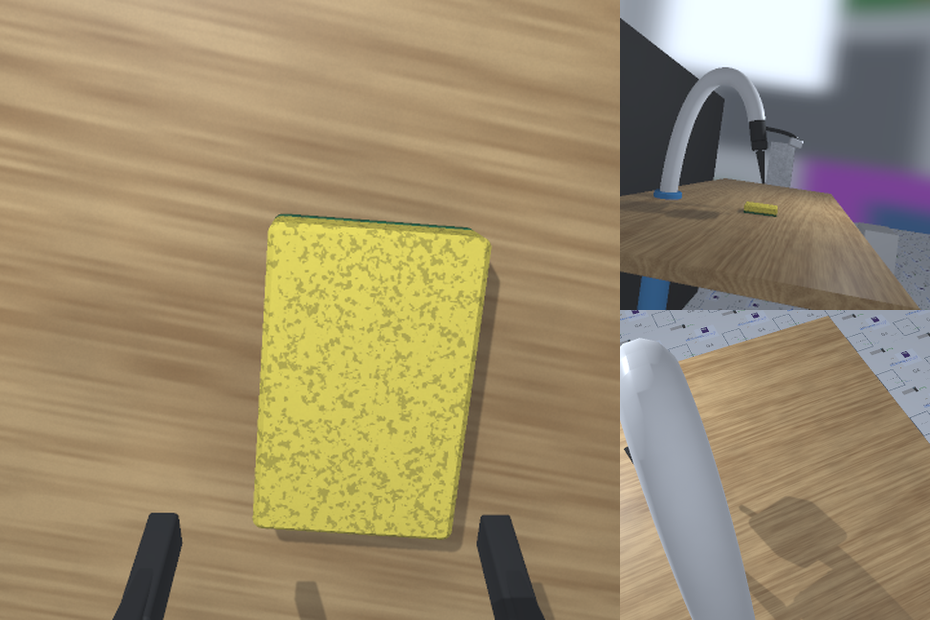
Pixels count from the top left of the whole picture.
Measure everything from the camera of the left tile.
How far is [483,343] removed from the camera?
0.760ft

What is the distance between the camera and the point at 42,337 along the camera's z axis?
0.234 meters

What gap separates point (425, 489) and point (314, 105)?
0.427ft

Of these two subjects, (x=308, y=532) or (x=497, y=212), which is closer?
(x=497, y=212)

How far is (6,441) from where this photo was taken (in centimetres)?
24.5

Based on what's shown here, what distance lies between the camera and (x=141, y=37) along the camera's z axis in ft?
0.684

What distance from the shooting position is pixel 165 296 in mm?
230

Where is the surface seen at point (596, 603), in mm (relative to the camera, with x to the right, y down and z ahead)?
(113, 115, 258)

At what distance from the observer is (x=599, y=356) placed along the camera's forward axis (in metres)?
0.232

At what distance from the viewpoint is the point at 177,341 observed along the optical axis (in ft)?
0.767

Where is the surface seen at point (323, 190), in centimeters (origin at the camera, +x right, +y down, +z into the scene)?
(0.5, -3.9, 21.9)

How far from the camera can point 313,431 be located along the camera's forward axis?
21.4 centimetres

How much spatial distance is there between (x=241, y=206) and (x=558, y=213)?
0.345 ft

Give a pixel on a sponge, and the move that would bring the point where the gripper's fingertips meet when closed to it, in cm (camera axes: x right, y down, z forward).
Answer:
(366, 373), offset (1.3, -2.8, 6.4)

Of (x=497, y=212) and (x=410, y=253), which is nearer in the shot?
(x=410, y=253)

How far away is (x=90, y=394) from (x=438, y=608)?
156mm

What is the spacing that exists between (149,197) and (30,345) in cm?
6.8

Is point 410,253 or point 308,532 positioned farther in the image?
point 308,532
